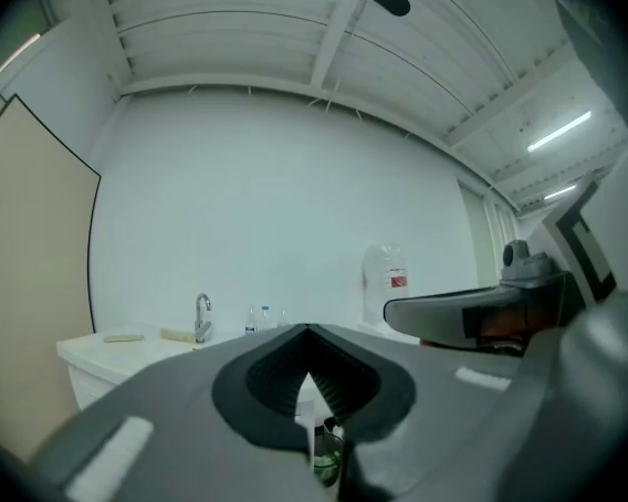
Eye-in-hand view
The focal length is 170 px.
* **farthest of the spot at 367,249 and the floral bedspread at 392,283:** not visible
